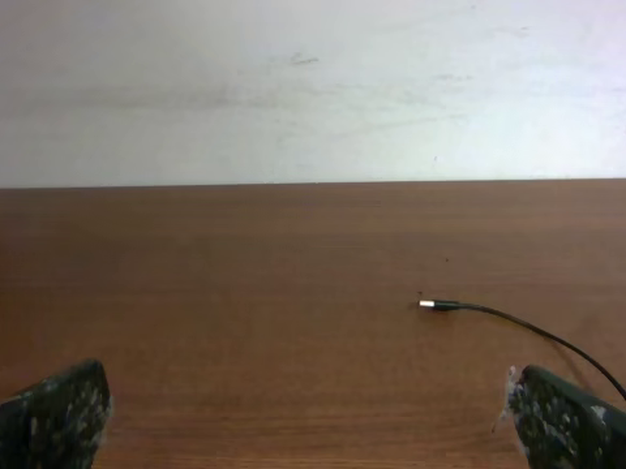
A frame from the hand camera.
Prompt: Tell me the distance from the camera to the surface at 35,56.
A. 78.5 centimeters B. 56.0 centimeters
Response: B

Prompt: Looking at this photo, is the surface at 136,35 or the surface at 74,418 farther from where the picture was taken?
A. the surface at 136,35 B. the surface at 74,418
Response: A

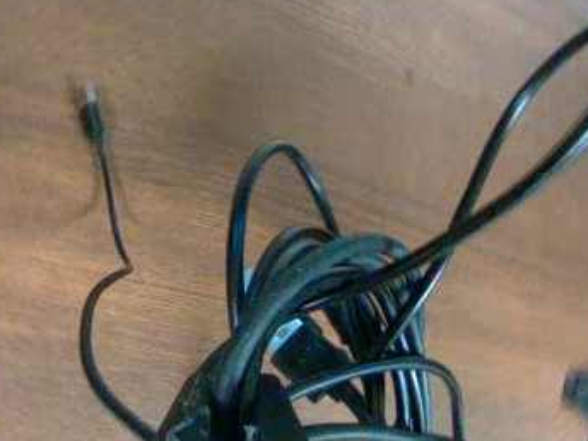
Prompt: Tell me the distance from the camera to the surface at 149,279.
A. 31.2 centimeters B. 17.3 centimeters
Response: A

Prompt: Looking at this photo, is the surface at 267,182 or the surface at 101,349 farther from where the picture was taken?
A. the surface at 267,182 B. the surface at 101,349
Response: A

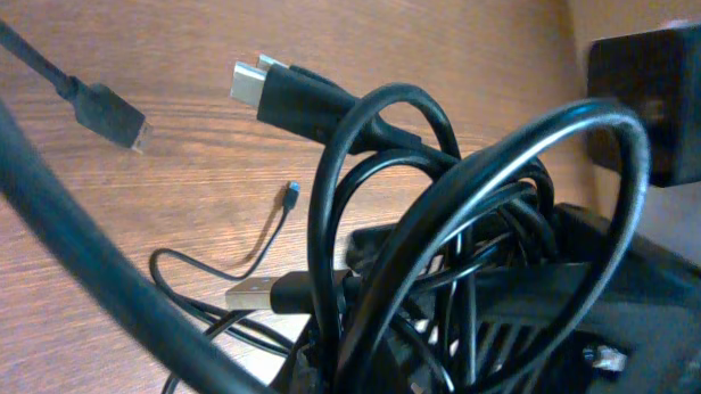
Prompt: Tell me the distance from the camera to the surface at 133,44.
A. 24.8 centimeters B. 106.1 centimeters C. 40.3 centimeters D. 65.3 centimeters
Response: A

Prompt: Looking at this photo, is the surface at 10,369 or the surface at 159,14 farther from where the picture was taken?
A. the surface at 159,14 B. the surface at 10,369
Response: A

